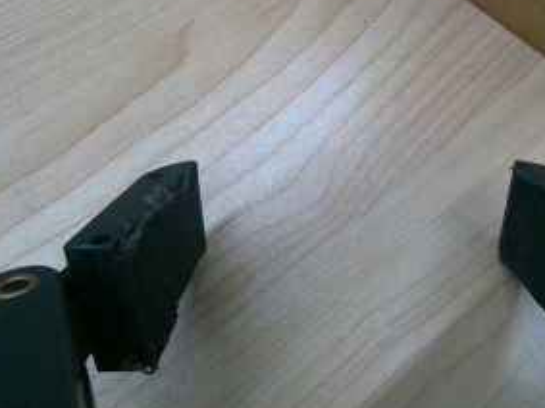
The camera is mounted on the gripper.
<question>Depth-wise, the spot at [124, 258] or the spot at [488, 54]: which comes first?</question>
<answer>spot at [124, 258]</answer>
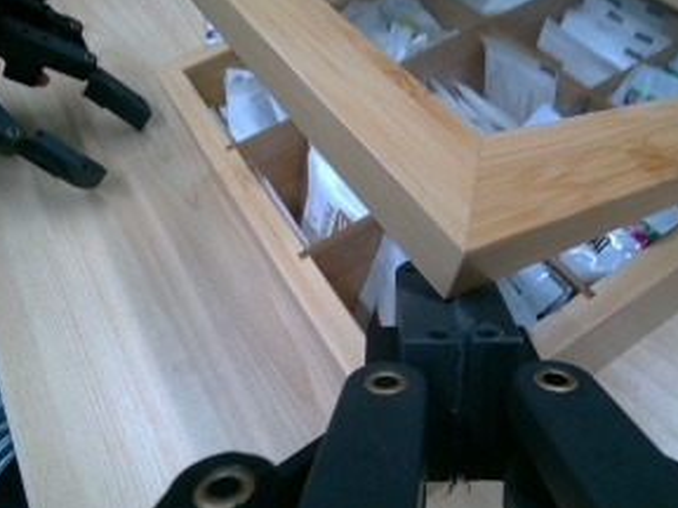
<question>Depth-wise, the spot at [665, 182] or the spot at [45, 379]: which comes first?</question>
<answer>spot at [665, 182]</answer>
